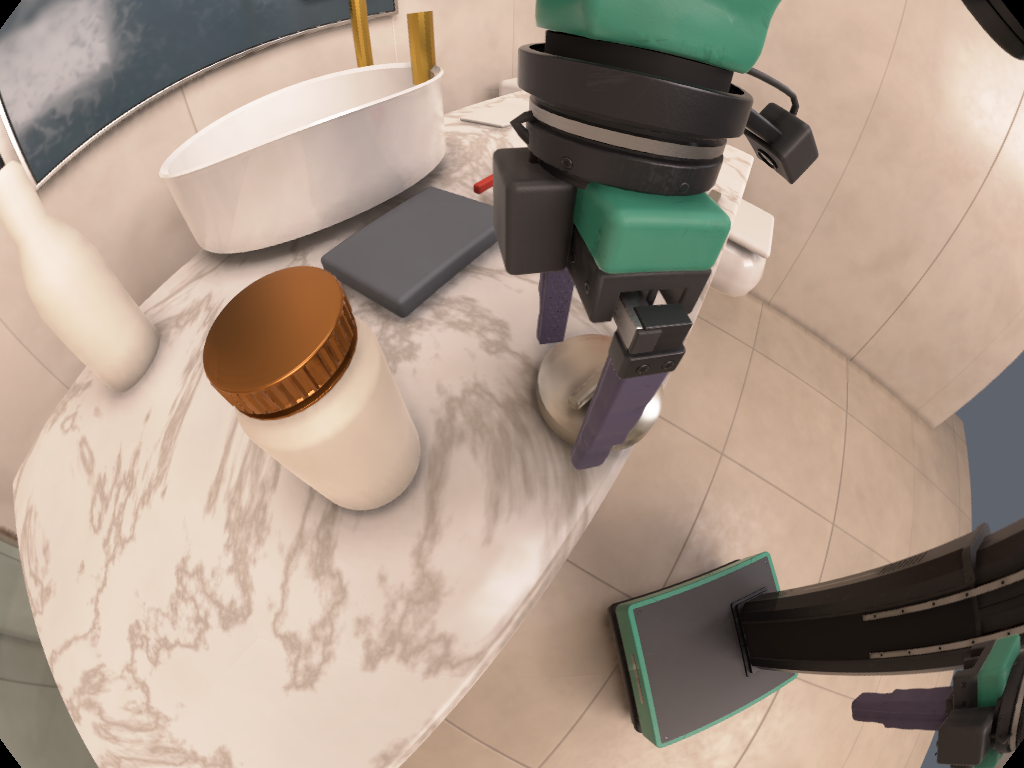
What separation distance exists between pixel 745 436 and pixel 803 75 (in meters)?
1.47

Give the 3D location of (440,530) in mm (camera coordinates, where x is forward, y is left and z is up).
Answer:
(207, 42, -86)

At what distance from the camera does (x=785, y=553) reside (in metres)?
0.97

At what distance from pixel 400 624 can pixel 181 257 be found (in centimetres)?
94.0

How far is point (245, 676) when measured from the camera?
141 millimetres

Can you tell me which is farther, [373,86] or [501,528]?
[373,86]

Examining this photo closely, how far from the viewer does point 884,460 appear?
113.3 cm

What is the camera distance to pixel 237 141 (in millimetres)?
423

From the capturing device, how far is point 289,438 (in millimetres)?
127

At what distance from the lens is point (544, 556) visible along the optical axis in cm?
20.0

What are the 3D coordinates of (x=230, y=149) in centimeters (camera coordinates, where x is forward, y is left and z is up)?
(41.8, 47.4, 39.5)

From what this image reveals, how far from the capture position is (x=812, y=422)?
1252 millimetres

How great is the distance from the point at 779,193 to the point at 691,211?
1783 millimetres

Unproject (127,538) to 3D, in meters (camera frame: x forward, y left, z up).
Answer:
(0.173, 0.319, -0.128)

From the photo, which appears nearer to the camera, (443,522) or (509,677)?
(443,522)

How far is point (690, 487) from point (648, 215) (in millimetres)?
1241

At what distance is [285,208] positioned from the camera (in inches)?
11.91

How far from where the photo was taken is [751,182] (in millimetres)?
1266

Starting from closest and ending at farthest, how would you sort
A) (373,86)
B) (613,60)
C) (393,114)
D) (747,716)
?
(613,60), (393,114), (373,86), (747,716)

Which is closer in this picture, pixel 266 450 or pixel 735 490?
pixel 266 450

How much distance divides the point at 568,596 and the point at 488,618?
0.92m

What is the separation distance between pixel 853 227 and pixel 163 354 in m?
2.12

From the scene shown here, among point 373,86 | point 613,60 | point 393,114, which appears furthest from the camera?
point 373,86
